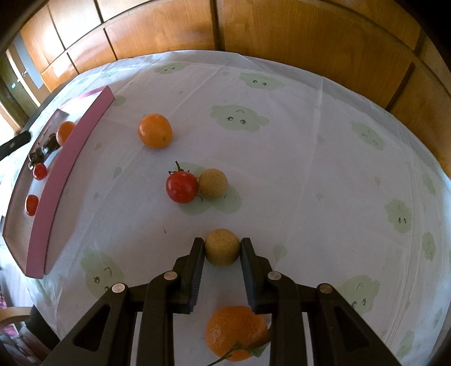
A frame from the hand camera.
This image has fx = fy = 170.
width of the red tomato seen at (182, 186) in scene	1.0 inches
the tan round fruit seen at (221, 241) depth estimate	4.4 inches
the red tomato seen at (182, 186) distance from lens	5.0 inches
